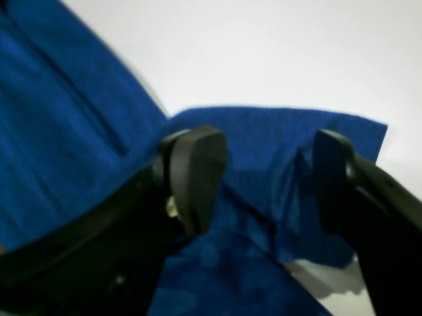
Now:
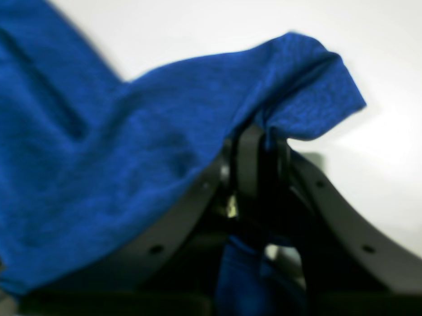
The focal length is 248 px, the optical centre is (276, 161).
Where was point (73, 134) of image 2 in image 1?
[116, 149]
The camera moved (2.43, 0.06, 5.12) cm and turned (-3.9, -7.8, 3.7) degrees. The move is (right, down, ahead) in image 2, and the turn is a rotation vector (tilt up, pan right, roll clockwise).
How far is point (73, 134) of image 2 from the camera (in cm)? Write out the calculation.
In image 1: (116, 149)
Lens distortion: small
With the camera's turn undone = (116, 149) rotated by (3.9, 7.8, -3.7) degrees = (159, 142)
Shift in x = 159 - 73 = 86 px
Pixels from centre = 159 - 276 = -117 px
Depth = (focal length * move right - pixels from centre * move ahead) / shift = (248 * 2.43 - (-117) * 5.12) / 86 = (602.64 - (-599.04)) / 86 = 1201.68 / 86 = 14.0 cm
